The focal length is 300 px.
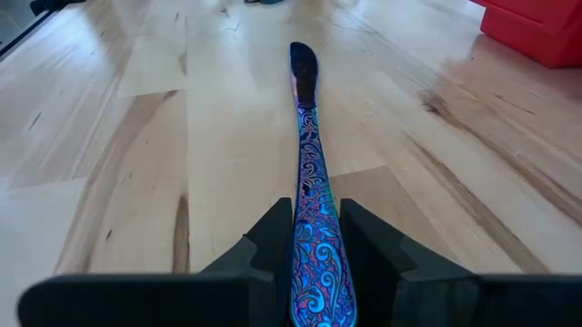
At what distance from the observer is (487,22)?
0.859 ft

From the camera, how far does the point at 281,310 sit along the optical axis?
7.4cm

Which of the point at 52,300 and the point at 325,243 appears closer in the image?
the point at 52,300

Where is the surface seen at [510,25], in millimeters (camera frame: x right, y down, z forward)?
(174, -108, 230)

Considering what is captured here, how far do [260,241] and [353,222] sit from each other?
0.100 ft

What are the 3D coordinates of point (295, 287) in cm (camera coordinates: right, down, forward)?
(0.2, 3.4, 8.0)

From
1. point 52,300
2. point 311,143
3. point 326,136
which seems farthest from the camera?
point 326,136

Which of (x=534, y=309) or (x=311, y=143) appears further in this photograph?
(x=311, y=143)

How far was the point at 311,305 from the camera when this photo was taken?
0.08 m

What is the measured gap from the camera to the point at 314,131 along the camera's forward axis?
151mm

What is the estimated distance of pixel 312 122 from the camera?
0.521 feet

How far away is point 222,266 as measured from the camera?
6.1 centimetres

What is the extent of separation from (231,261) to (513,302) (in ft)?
0.16

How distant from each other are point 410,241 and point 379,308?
1.8 cm

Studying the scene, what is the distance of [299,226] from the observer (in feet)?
0.32

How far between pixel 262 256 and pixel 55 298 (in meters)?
0.04

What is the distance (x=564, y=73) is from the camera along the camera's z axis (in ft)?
0.69

